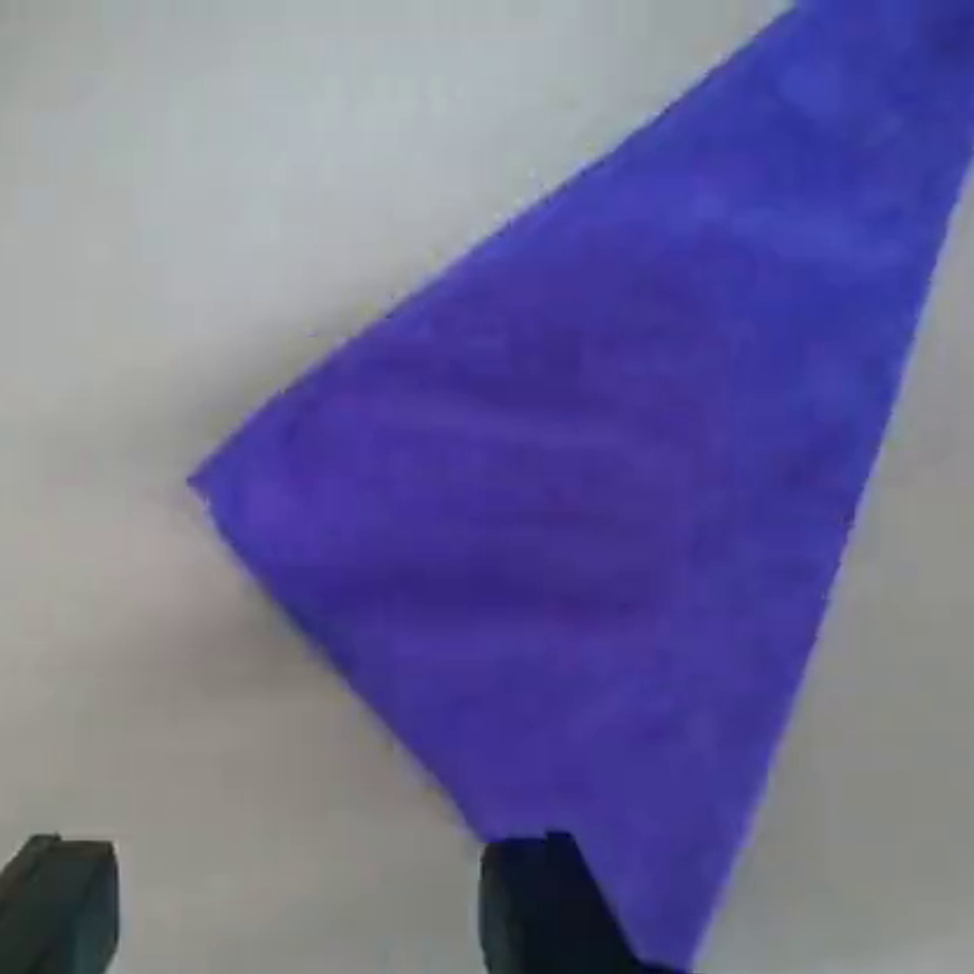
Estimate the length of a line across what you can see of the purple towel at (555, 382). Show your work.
True size ≈ 15.7 cm
Endpoints: (381, 322), (861, 490)
Size in pixels = √((861 - 381)² + (490 - 322)²) = 509 px
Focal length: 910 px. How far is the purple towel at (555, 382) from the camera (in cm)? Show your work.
Depth = focal length × true size / size in pixels = 910 × 15.7 / 509 = 28.1 cm
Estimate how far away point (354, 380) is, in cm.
27.1
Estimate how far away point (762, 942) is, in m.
0.338
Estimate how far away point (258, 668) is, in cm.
30.5
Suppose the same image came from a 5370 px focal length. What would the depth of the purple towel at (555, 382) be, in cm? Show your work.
Depth = focal length × true size / size in pixels = 5370 × 15.7 / 509 = 165.6 cm
